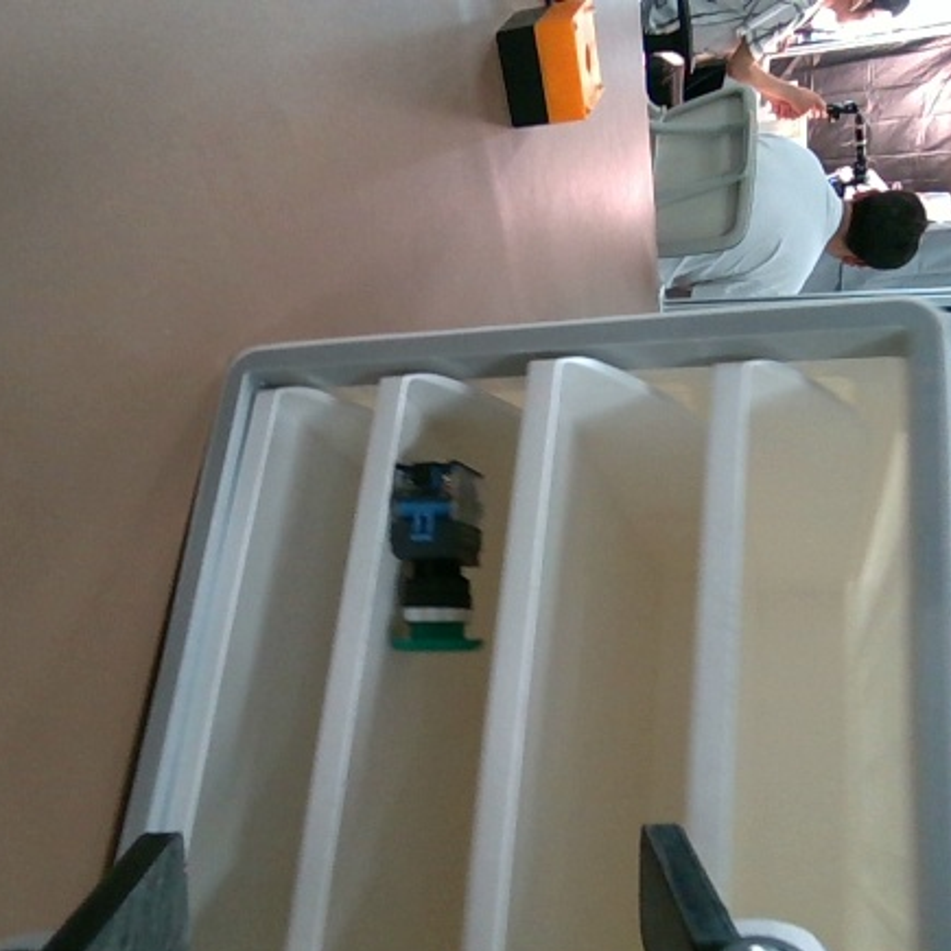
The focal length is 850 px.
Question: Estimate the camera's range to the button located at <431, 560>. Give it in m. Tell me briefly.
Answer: Somewhere near 0.347 metres.

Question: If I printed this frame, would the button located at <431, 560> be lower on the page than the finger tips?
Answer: No.

